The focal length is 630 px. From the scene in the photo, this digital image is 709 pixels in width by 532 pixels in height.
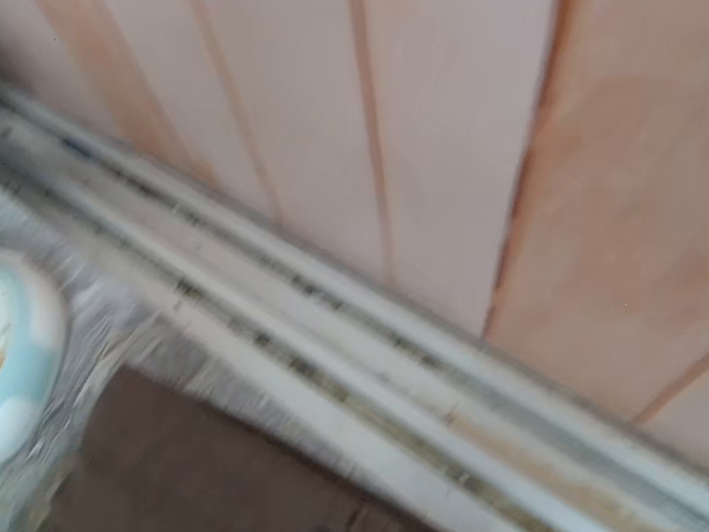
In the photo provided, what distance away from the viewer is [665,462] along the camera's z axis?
0.314 meters

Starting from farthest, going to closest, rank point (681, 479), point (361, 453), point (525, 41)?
point (681, 479), point (361, 453), point (525, 41)

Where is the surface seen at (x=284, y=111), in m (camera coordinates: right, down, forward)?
(-0.030, -0.059, 0.252)

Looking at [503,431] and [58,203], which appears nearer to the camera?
[503,431]

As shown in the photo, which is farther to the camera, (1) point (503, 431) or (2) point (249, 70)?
(1) point (503, 431)

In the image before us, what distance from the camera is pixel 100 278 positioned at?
31.1 centimetres

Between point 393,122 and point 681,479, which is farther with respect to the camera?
point 681,479

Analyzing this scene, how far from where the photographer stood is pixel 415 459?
0.290 metres

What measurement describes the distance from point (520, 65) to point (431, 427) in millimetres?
168

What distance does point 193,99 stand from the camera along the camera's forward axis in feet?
0.945

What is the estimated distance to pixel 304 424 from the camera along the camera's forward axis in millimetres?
280

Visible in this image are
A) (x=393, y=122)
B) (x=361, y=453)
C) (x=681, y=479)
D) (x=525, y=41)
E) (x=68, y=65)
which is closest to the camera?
(x=525, y=41)

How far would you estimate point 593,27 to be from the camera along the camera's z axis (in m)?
0.152

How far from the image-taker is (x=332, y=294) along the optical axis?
0.350 metres

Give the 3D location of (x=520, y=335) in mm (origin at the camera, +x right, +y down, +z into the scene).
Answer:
(66, 27, 307)

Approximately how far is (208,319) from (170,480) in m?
0.081

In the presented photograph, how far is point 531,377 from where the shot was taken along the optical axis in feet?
1.079

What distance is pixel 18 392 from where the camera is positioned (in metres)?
0.263

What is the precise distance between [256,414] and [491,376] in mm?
115

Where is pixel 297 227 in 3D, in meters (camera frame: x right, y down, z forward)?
(-0.035, -0.021, 0.355)

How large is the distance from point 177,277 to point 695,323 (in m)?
0.221

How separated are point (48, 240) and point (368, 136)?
196 mm

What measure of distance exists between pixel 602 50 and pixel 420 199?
0.347ft
